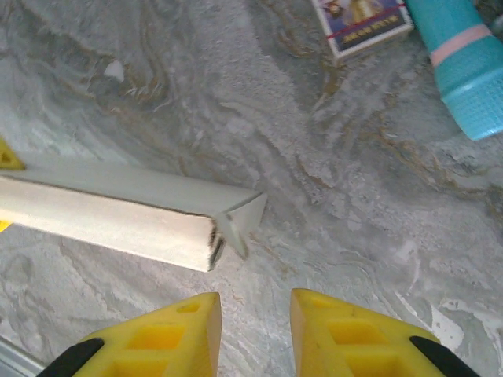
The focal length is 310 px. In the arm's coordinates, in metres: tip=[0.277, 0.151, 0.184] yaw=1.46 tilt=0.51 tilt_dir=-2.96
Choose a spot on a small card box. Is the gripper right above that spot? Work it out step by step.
Small card box: pixel (361, 23)
Where the gripper would land: (287, 239)
Error right in the picture ≈ 0.062 m
Error up in the picture ≈ 0.166 m
Picture right, in the arm's axes = (cos(yaw), sin(yaw)) = (cos(1.46), sin(1.46)) = (0.111, 0.994)
Picture up, in the arm's axes = (-sin(yaw), cos(yaw)) = (-0.994, 0.111)
Move = error right · picture right + error up · picture up = 0.062 · (0.111, 0.994) + 0.166 · (-0.994, 0.111) = (-0.158, 0.080) m
Target = tip + move = (0.277, 0.151) + (-0.158, 0.080) = (0.119, 0.231) m
Distance to move = √((-0.158)² + 0.080²) = 0.177 m
Lined up (within 0.02 m)? 0.177 ≥ 0.02, so no
